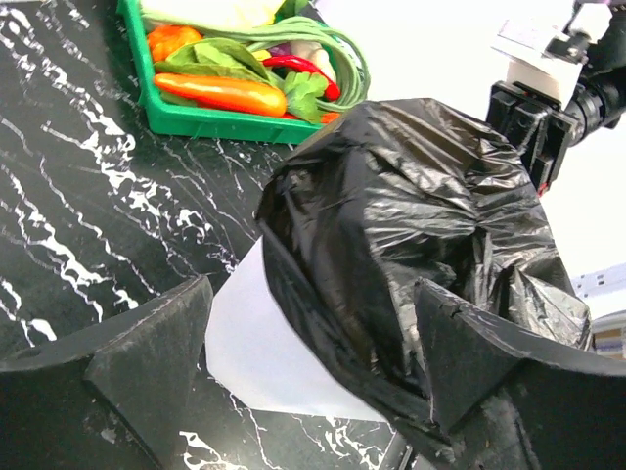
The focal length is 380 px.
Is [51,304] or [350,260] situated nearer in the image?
[350,260]

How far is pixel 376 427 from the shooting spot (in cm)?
48.7

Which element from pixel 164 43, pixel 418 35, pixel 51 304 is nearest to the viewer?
pixel 51 304

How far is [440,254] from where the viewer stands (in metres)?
0.203

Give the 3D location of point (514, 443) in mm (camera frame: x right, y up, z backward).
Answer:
(42, -43, -80)

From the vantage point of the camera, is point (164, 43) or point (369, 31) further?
point (369, 31)

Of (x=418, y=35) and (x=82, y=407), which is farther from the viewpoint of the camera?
(x=418, y=35)

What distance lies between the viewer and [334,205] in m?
0.188

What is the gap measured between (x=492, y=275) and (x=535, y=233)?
2.86 inches

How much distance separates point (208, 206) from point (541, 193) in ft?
1.211

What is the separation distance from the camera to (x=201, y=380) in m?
0.389

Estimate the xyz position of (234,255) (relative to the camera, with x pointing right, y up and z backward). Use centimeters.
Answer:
(-9.9, -2.0, -47.1)

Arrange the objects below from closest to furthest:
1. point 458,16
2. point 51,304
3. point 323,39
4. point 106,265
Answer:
point 51,304
point 106,265
point 323,39
point 458,16

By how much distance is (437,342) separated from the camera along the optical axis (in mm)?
120

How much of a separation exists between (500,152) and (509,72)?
9.1cm

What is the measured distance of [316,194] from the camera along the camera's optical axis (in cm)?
21.6

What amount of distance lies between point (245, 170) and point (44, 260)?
26.7cm

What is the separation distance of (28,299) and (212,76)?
12.61 inches

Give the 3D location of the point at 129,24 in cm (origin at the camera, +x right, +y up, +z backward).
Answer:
(-23.2, 26.8, -47.3)

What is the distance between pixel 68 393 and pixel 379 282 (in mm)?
123

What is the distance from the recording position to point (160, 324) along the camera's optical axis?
0.351 ft

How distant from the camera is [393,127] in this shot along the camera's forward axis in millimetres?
231

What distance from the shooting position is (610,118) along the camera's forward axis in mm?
356
